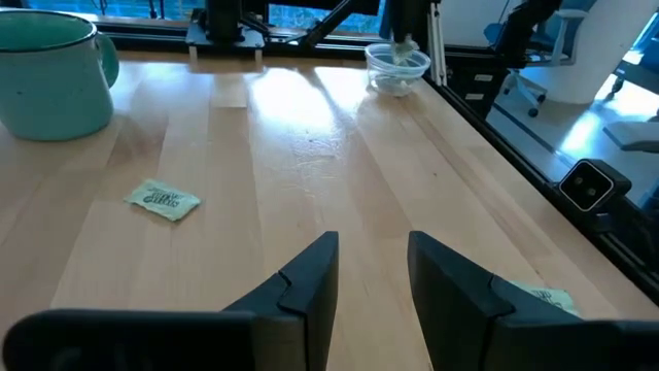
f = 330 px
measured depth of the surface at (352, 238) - 12 in
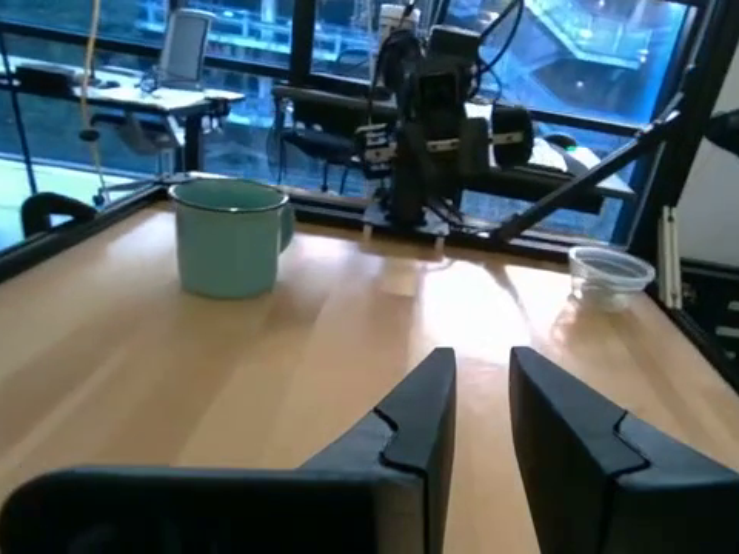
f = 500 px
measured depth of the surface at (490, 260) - 28 in
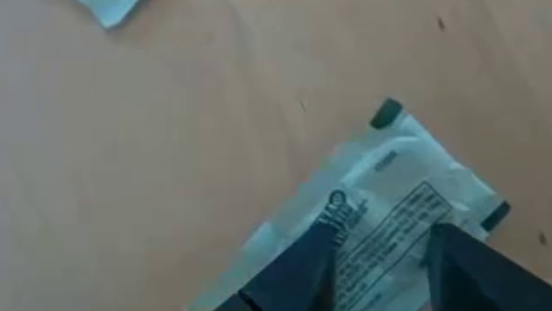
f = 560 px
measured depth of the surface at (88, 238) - 5 in
